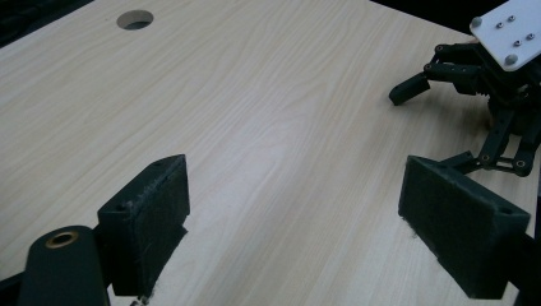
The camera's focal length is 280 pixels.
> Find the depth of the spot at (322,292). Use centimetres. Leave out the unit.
21.0
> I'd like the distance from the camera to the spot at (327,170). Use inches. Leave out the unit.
10.6
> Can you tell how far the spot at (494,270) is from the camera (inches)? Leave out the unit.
2.5
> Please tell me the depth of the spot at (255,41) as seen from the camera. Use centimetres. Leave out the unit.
36.9
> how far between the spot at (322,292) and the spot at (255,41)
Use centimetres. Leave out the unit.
30.7
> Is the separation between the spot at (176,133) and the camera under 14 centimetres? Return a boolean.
False
